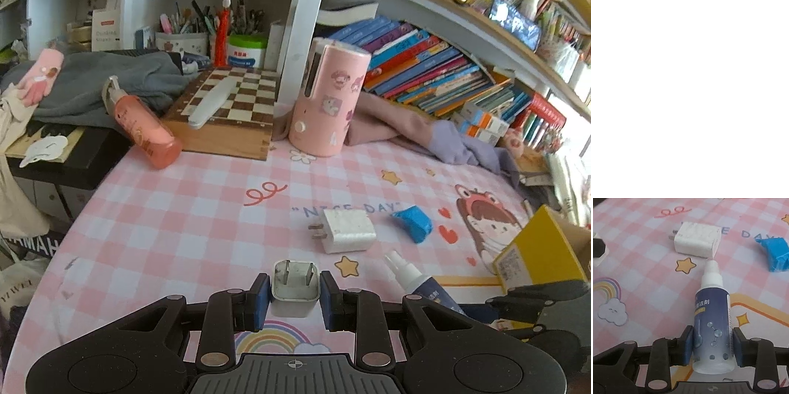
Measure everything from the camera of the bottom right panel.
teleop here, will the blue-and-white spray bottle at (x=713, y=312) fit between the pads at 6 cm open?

Yes.

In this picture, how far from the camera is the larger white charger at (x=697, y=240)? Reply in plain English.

Seen from the camera, the larger white charger at (x=697, y=240) lies at a depth of 21.3 cm.

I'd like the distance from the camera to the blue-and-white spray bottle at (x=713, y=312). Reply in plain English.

Relative to the camera, the blue-and-white spray bottle at (x=713, y=312) sits at a depth of 12.8 cm.

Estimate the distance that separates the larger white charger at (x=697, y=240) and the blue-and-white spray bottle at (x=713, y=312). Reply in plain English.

The direct distance between the larger white charger at (x=697, y=240) and the blue-and-white spray bottle at (x=713, y=312) works out to 11.2 cm.

